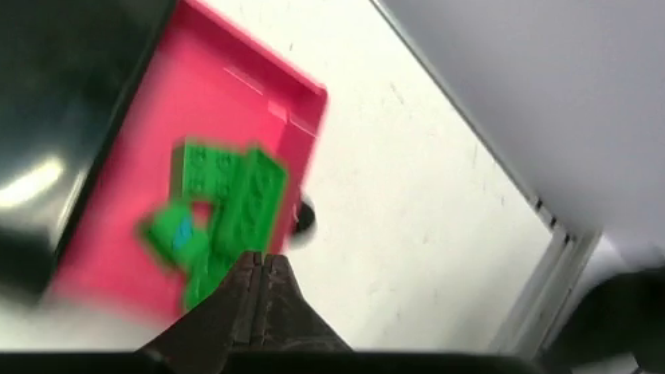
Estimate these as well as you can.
the green lego @ <203, 166> span across - 0.035 m
the green lego @ <203, 166> camera depth - 0.293 m
